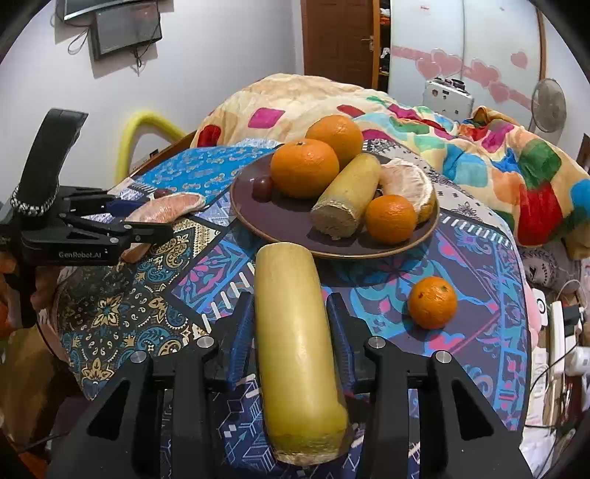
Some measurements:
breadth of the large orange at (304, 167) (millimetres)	60
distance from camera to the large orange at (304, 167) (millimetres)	179
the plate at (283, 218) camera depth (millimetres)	189
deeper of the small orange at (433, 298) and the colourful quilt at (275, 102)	colourful quilt
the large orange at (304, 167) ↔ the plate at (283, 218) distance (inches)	1.8
